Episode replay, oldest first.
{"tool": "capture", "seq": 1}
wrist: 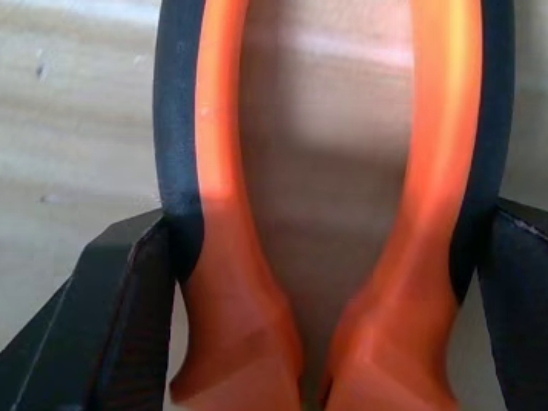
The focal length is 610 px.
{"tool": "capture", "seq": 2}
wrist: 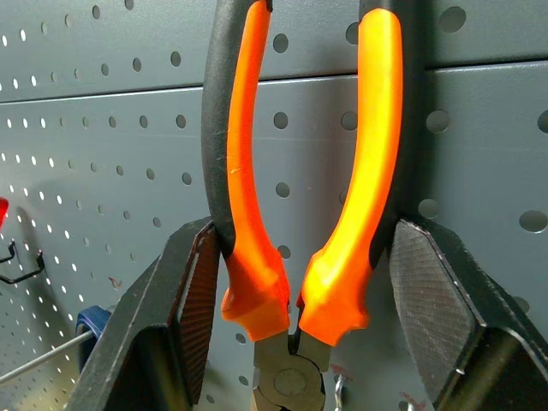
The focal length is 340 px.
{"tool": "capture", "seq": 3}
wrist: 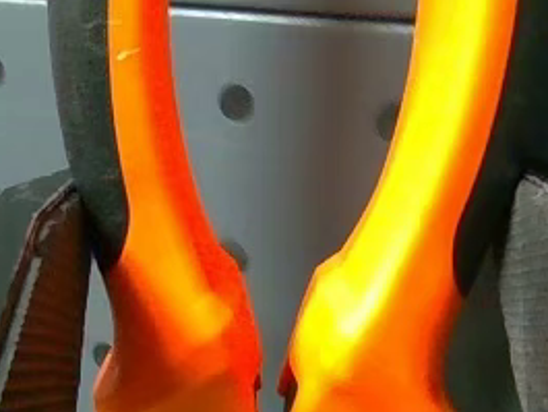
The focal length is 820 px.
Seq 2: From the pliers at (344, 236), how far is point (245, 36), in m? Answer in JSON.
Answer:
{"result_m": 0.052}
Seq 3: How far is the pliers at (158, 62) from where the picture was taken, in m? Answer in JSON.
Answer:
{"result_m": 0.080}
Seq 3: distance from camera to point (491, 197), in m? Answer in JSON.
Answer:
{"result_m": 0.085}
